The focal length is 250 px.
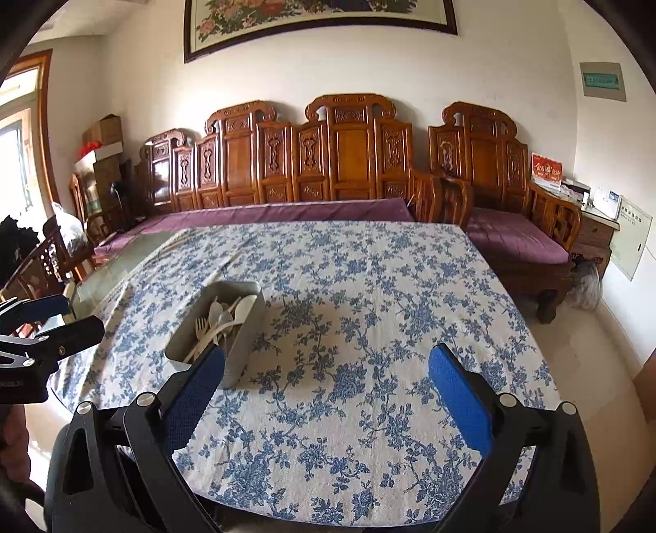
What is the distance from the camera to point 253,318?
0.413 meters

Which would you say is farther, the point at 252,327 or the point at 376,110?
the point at 376,110

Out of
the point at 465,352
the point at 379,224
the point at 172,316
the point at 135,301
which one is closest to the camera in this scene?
the point at 465,352

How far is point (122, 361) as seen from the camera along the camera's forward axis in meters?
0.357

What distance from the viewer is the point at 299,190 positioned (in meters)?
1.420

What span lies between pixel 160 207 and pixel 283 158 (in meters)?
1.063

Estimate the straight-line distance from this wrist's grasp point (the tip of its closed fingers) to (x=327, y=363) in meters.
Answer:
0.258

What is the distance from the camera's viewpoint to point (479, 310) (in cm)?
43.5

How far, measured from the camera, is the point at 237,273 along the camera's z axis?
0.601 metres

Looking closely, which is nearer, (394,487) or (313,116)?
(394,487)

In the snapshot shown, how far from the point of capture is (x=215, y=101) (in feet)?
4.145

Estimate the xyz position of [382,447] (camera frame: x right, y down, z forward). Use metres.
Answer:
(0.067, 0.208, 0.250)

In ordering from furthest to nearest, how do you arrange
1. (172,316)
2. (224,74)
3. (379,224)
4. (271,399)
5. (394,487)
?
(224,74) > (379,224) > (172,316) > (271,399) > (394,487)

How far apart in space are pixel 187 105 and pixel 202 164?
1.646 ft

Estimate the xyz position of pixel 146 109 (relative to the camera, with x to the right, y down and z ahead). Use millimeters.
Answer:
(-1431, -1332, 1278)

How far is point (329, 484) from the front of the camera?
0.707 feet

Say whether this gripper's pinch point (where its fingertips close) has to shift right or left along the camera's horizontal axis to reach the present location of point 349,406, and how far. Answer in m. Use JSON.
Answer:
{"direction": "right", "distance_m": 0.030}

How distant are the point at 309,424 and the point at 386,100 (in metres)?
1.502

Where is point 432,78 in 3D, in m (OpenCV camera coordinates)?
(0.619, -1.162, 1.041)

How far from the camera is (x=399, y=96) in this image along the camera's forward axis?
3.768ft

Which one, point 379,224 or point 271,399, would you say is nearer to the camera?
point 271,399

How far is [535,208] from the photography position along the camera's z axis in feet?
3.547

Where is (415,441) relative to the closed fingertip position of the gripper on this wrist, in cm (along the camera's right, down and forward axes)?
(10.9, 16.8, 12.1)

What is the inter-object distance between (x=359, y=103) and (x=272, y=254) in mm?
1098

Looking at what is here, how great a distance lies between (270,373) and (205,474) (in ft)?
0.611

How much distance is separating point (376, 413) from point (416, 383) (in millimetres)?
76

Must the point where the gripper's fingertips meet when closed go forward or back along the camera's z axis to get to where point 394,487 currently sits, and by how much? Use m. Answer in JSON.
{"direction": "forward", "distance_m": 0.075}
